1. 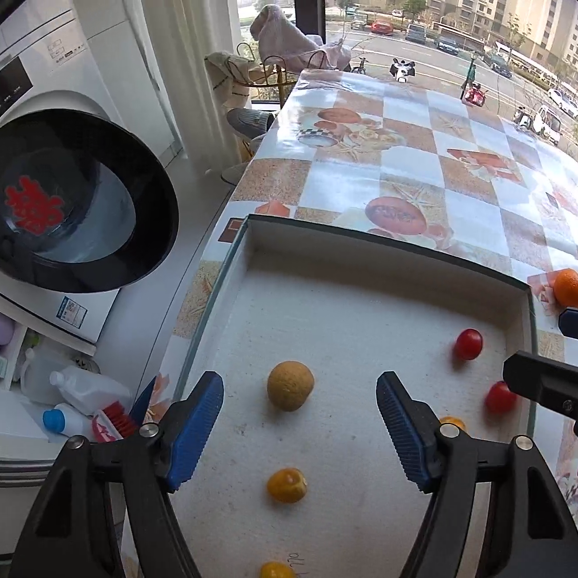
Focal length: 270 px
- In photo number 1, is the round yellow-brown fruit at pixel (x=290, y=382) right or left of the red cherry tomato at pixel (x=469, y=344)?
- Left.
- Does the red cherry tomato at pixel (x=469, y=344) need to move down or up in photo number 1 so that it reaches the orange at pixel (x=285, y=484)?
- Down.
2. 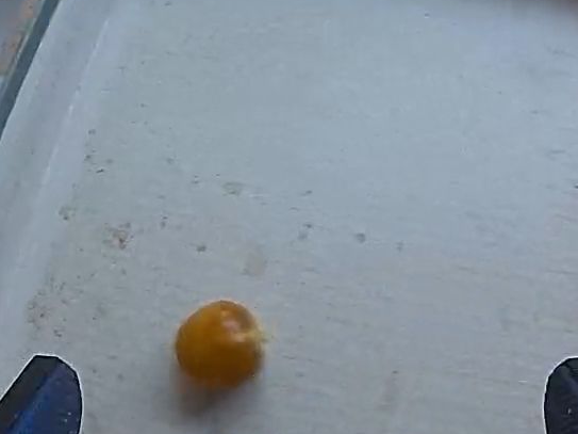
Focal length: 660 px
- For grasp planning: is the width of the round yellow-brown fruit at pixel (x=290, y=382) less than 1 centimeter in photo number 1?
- No.
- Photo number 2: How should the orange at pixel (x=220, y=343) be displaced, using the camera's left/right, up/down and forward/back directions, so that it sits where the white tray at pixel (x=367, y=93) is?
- 3.8 centimeters right, then 6.3 centimeters up, then 4.2 centimeters forward.
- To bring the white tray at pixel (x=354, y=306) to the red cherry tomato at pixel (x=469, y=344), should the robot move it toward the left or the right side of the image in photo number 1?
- Right.
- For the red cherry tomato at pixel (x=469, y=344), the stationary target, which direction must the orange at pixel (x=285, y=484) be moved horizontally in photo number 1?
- Right.
